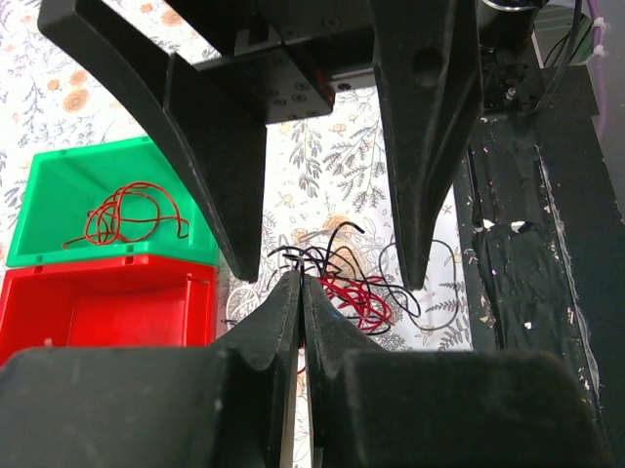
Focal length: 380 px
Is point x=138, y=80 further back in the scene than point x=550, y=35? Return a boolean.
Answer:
false
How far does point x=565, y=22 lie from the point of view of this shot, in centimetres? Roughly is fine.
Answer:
42 centimeters
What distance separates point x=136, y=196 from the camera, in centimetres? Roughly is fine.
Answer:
44 centimeters
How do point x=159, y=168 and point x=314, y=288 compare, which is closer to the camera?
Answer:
point x=314, y=288
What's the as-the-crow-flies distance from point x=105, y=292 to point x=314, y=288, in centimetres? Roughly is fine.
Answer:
34 centimeters
